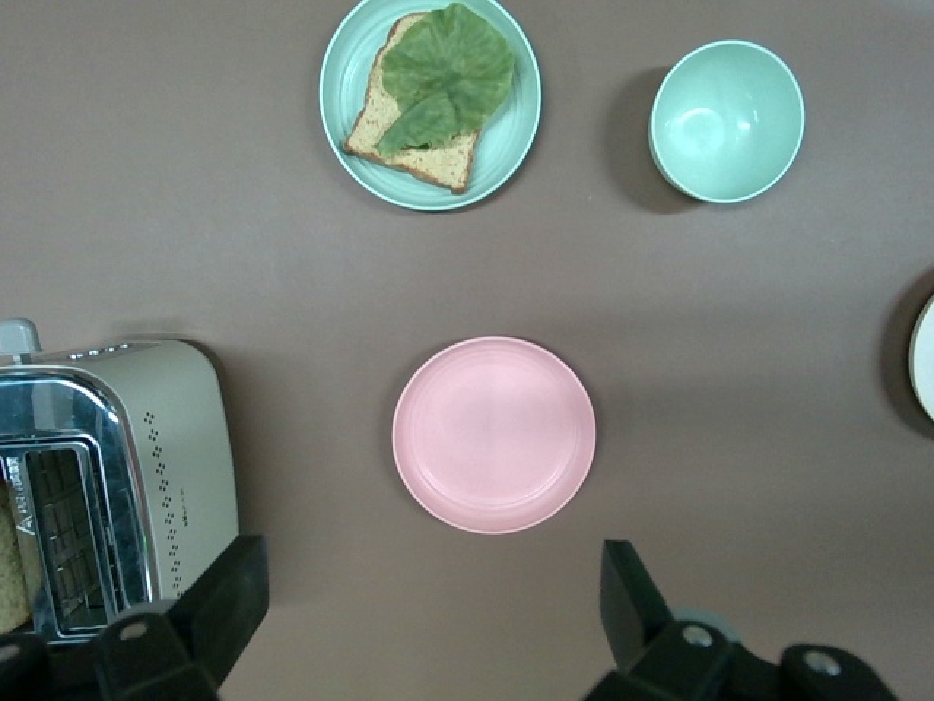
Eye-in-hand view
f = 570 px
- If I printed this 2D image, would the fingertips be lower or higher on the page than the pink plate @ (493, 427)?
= lower
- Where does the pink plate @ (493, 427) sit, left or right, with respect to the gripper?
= right
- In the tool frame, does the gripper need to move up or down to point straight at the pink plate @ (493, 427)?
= down
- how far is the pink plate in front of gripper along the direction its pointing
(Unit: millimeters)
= 408
